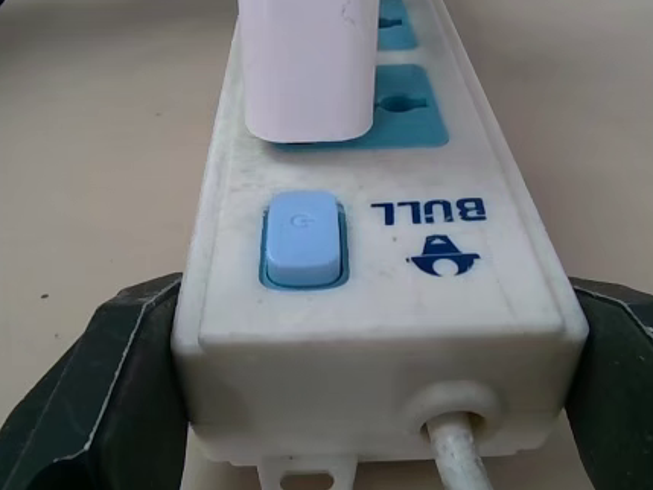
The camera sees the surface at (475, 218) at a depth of 9.2 centimetres.
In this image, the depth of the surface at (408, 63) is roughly 12.9 centimetres.
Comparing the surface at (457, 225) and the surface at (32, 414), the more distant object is the surface at (457, 225).
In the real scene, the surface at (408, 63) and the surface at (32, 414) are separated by 10.1 centimetres, point to point.
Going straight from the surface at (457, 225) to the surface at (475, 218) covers 0.3 centimetres.
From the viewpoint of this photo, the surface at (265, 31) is 9.0 centimetres away.
